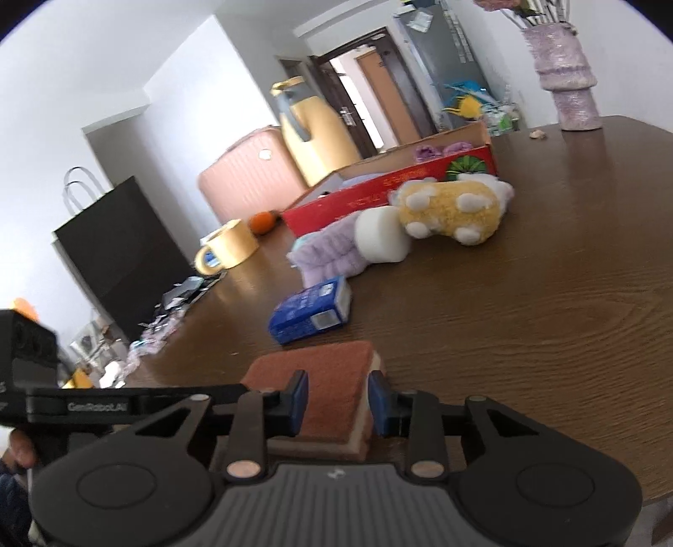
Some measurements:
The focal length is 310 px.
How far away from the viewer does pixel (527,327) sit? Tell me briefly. The distance between the lens and pixel (527,327) is 174 mm.
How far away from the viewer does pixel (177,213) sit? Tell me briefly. The distance between the lens and pixel (177,213) is 3569 mm.
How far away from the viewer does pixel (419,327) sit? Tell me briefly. The distance between the lens and pixel (419,327) is 227 mm.
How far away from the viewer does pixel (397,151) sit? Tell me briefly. The distance between the lens and pixel (397,151) is 547 mm.
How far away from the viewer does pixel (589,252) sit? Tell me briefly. The distance between the lens and pixel (589,252) is 189 mm.
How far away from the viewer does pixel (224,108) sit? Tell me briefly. The distance between the lens and pixel (224,108) is 2543 mm.
